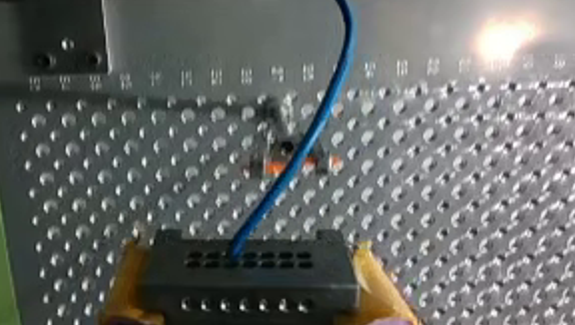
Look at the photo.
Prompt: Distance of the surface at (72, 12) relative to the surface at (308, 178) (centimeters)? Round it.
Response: approx. 19 cm

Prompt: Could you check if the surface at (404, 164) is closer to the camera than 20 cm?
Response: no

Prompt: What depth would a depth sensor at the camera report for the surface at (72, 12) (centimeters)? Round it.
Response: approx. 37 cm

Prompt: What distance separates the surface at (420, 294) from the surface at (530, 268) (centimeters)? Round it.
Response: approx. 8 cm

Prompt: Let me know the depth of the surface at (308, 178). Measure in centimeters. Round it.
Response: approx. 41 cm

